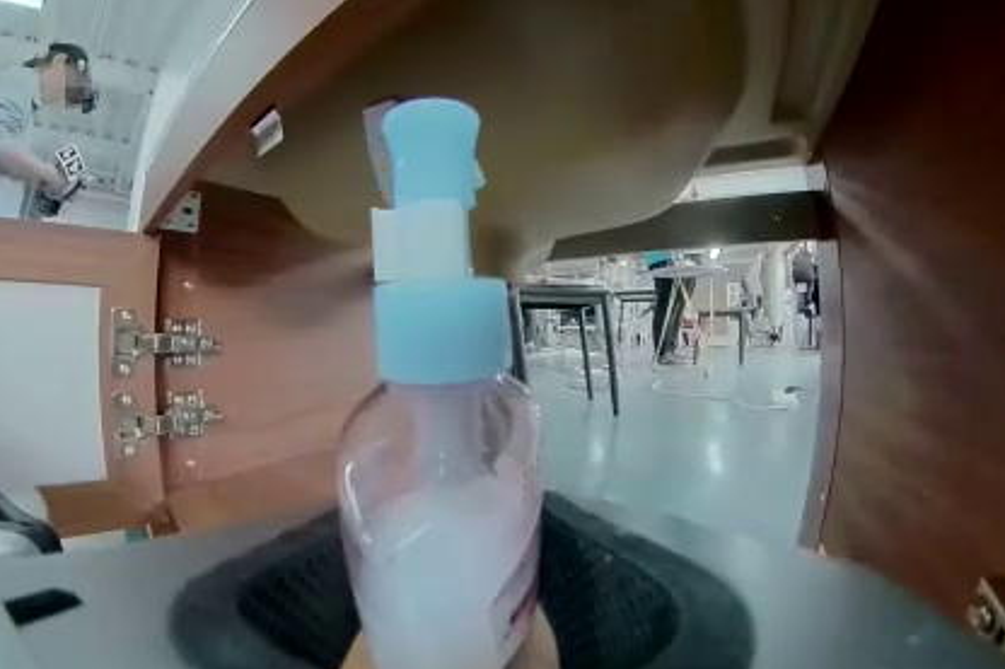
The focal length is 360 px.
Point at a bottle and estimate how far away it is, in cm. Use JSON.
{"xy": [440, 452], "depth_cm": 6.5}
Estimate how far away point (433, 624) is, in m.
0.066
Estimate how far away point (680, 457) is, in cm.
73.7
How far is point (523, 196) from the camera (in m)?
0.208
